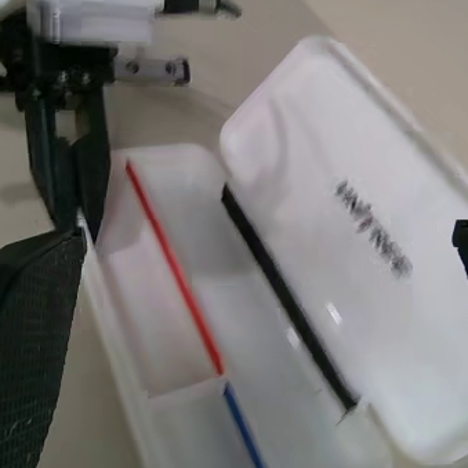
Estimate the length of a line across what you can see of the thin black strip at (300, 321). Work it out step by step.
Physical size ~ 13.0 cm
Opposite edges: (222, 192), (353, 409)
Size in the image = sqrt((353 - 222)**2 + (409 - 192)**2) = 253 px
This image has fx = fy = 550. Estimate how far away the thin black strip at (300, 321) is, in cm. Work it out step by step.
Distance from the camera = focal length * physical size / size in the image = 550 * 13.0 / 253 = 28.3 cm
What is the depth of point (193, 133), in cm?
34.9
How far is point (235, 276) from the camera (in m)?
0.276
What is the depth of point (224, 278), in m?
0.274
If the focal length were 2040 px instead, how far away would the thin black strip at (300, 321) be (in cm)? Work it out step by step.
Distance from the camera = focal length * physical size / size in the image = 2040 * 13.0 / 253 = 104.8 cm
